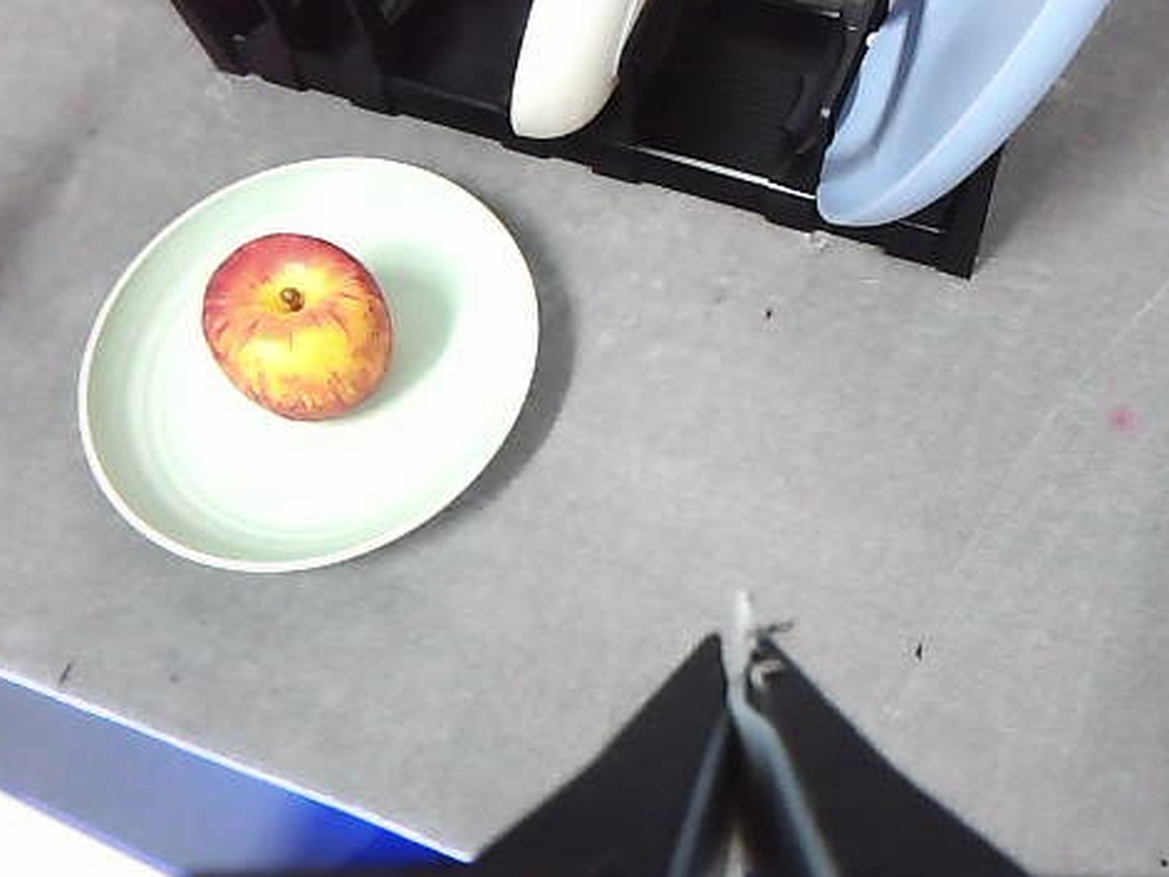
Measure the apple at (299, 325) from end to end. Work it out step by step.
Actual size: about 6.8 cm
Endpoints: (238, 387), (360, 264)
Size in pixels = sqrt((360 - 238)^2 + (387 - 264)^2) = 173 px
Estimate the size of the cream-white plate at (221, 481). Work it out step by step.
Actual size: about 19.7 cm
Endpoints: (93, 472), (520, 258)
Size in pixels = sqrt((520 - 93)^2 + (472 - 258)^2) = 478 px
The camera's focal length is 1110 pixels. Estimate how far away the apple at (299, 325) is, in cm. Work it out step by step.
Depth = focal length * actual size / size in pixels = 1110 * 6.8 / 173 = 43.6 cm
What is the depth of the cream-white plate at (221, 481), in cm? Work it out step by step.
Depth = focal length * actual size / size in pixels = 1110 * 19.7 / 478 = 45.7 cm
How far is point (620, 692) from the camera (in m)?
0.442
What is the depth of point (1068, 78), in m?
0.543
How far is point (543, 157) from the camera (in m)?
0.543
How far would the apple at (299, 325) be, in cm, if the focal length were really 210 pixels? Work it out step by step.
Depth = focal length * actual size / size in pixels = 210 * 6.8 / 173 = 8.3 cm
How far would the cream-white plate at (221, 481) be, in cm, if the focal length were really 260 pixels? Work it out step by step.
Depth = focal length * actual size / size in pixels = 260 * 19.7 / 478 = 10.7 cm
